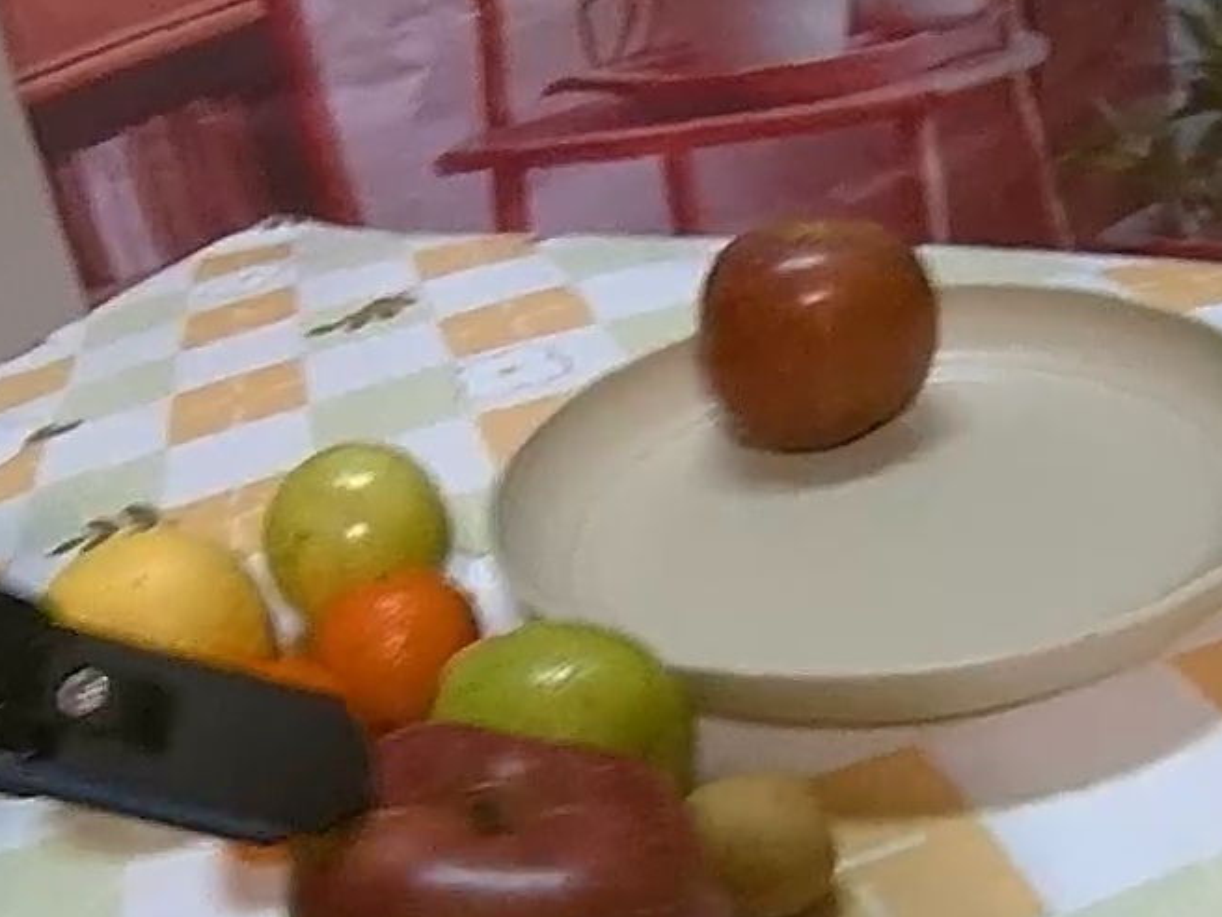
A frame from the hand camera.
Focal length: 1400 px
1. The dark red apple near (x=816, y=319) would fall on which page of a book spread, left or right, if the image is printed as-is?
Right.
2. Seen through the front of a slide of this image, which side holds the dark red apple, left or right?
Right.
